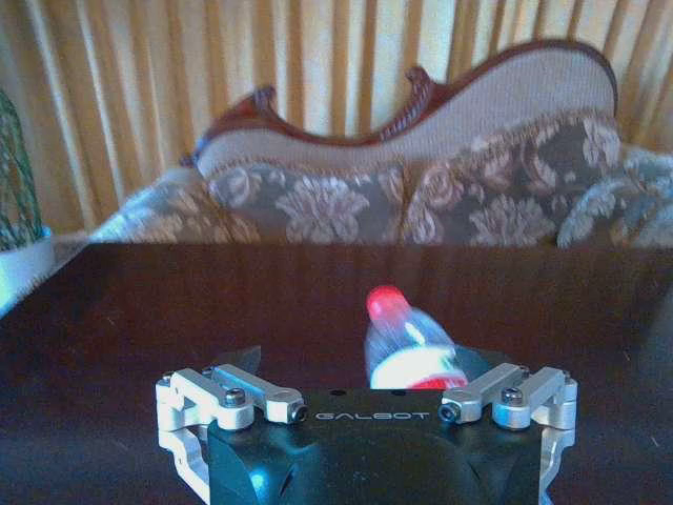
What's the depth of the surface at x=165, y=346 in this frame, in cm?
approx. 35.0 centimeters
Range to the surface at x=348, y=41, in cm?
approx. 193.2 centimeters
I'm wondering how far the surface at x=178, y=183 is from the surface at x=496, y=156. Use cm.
approx. 110.7 centimeters
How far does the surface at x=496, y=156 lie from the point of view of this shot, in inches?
approx. 55.5 inches
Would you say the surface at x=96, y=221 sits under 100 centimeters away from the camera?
no
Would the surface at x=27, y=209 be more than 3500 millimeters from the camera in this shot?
no
